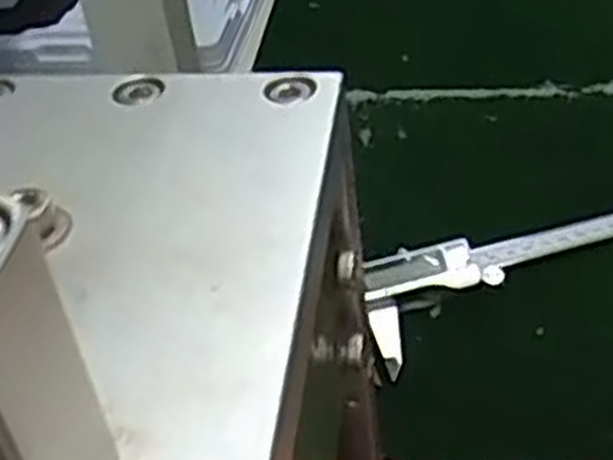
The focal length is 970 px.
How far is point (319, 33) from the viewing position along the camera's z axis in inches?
28.21

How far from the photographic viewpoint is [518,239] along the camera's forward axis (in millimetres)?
493

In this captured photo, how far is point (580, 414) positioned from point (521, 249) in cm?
9.6

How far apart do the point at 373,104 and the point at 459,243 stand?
0.15 metres

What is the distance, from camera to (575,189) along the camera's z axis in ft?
1.90

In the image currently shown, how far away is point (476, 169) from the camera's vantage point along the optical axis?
0.58 m

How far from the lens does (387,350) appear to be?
0.45 metres

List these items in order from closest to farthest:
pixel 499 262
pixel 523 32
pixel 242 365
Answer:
pixel 242 365
pixel 499 262
pixel 523 32

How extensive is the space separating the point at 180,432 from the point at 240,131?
66 millimetres

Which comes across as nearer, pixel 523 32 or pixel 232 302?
pixel 232 302

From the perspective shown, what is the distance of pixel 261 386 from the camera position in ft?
0.44

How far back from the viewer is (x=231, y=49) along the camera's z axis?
0.63 m

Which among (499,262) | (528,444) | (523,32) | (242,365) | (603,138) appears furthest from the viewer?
(523,32)

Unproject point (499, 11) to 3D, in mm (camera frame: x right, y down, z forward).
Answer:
(146, -166, 711)

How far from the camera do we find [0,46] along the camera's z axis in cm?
64.6

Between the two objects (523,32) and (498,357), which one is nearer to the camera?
(498,357)

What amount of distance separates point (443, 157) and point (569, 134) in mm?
84

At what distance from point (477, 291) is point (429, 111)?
0.16 m

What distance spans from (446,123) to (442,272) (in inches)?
5.80

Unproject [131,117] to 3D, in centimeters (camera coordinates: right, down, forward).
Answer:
(-3.3, -2.2, 18.8)

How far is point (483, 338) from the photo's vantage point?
0.45m

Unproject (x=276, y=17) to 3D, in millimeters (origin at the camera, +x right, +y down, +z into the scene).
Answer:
(-22, -159, 719)

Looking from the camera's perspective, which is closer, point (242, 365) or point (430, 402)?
point (242, 365)
